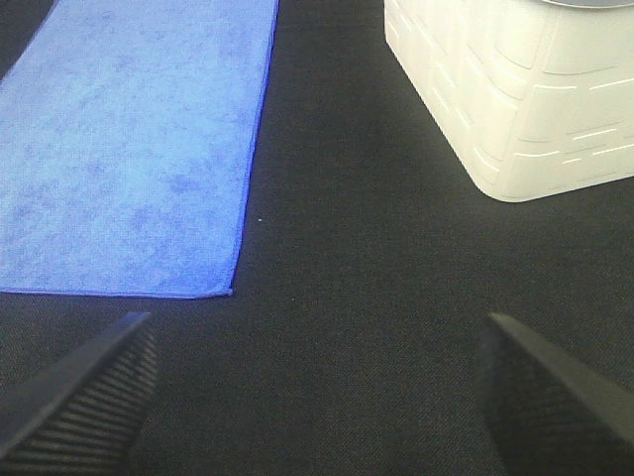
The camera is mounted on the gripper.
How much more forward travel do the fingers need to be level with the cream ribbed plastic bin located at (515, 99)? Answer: 231 millimeters.
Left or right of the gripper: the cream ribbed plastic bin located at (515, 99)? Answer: Looks like right.
